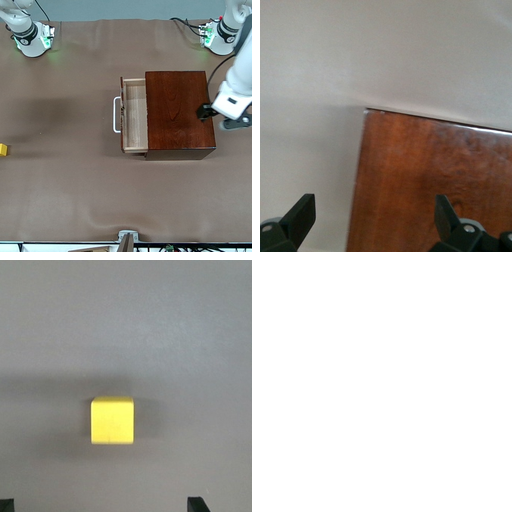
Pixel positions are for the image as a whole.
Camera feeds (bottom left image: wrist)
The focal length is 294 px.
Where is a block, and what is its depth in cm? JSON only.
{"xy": [112, 420], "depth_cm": 33.7}
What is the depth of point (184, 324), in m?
0.37
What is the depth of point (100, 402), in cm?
33.9
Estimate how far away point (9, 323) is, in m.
0.38
